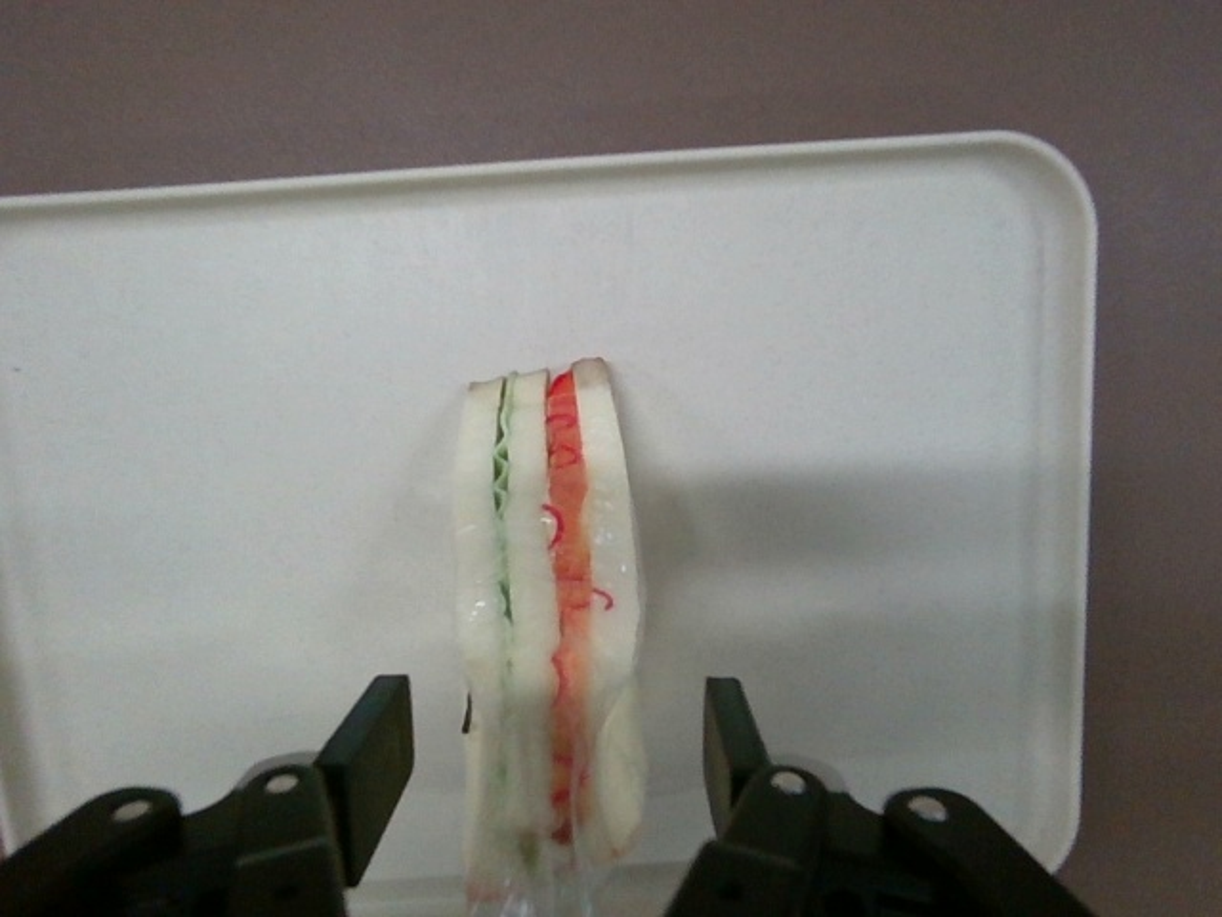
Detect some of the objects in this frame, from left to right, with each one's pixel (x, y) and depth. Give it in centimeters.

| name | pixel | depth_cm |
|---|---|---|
| wrapped sandwich | [548, 610] | 18.2 |
| white tray | [852, 379] | 24.6 |

